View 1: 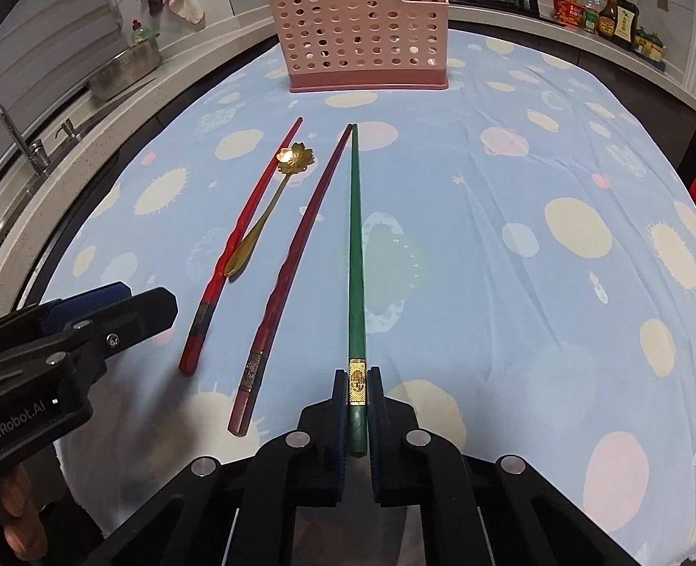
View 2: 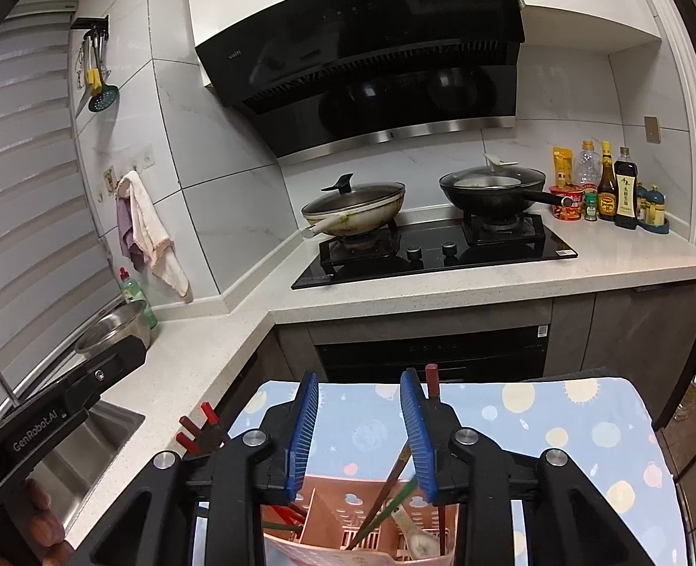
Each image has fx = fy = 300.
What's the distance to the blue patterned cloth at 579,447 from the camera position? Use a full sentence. The blue patterned cloth at 579,447 is at a depth of 269 mm.
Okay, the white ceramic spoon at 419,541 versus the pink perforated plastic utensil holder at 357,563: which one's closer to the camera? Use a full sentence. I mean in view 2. Between the white ceramic spoon at 419,541 and the pink perforated plastic utensil holder at 357,563, the one more in the foreground is the pink perforated plastic utensil holder.
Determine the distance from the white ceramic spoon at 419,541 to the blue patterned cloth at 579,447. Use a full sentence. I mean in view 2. As the crow flies, the white ceramic spoon at 419,541 to the blue patterned cloth at 579,447 is 246 mm.
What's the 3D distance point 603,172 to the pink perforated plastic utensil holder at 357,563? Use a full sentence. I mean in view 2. distance from point 603,172 to the pink perforated plastic utensil holder at 357,563 is roughly 1189 mm
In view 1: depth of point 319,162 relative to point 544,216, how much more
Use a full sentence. Along the optical axis, point 319,162 lies beyond point 544,216 by 54 mm.
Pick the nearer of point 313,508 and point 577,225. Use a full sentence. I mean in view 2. Comparing point 313,508 with point 577,225, the nearer to the camera is point 313,508.
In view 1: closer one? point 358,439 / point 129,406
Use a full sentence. Of the two, point 358,439 and point 129,406, the one nearest the camera is point 358,439.
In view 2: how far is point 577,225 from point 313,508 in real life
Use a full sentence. The straight-line distance between point 313,508 and point 577,225 is 1036 mm.
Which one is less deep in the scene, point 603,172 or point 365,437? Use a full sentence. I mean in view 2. When point 603,172 and point 365,437 are compared by distance to the camera, the closer is point 365,437.
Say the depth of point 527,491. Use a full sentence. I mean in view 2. Measured from the camera, point 527,491 is 56 mm away.
